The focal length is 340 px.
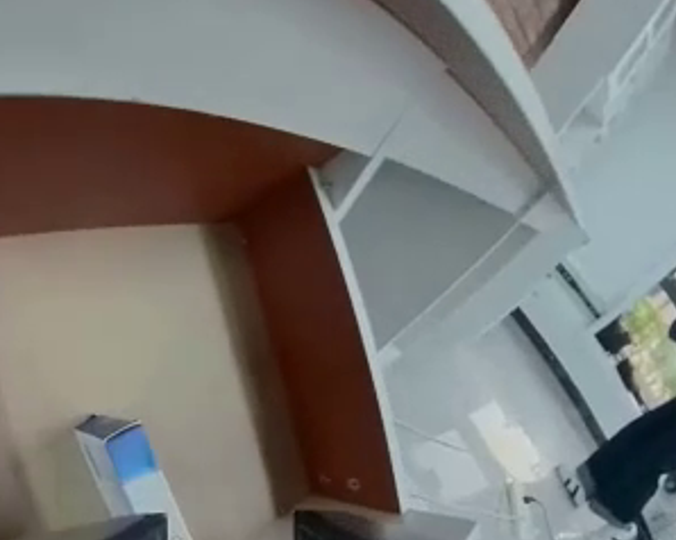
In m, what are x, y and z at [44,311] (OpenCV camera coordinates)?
(-0.181, 0.019, 0.161)

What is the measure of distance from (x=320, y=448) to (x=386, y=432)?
0.219 feet

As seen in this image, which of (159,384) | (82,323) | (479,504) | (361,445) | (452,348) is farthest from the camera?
(452,348)

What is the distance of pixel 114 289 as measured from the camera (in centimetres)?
20.2

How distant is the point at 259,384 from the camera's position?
26.5 cm

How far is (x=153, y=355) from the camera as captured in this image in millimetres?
207

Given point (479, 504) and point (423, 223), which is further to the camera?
point (479, 504)

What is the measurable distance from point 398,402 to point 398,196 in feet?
2.174

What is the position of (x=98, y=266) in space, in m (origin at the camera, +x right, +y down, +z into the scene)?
(-0.162, -0.009, 0.198)

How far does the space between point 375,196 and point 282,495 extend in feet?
2.251

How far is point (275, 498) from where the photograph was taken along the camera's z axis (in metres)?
0.237

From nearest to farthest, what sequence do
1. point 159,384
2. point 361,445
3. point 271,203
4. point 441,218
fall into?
point 159,384
point 361,445
point 271,203
point 441,218

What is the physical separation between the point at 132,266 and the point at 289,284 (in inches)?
4.86

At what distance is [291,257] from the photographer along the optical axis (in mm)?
274

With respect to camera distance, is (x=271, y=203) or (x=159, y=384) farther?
(x=271, y=203)

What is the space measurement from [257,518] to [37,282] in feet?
0.797

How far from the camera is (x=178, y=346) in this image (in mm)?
223

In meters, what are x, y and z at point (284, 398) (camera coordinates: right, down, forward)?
(-0.042, 0.110, 0.279)

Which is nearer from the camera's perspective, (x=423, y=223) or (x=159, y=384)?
(x=159, y=384)

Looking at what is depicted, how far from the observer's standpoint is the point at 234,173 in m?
0.223

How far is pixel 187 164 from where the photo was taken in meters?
0.190

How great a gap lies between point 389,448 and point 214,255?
8.01 inches

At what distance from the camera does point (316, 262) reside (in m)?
0.261
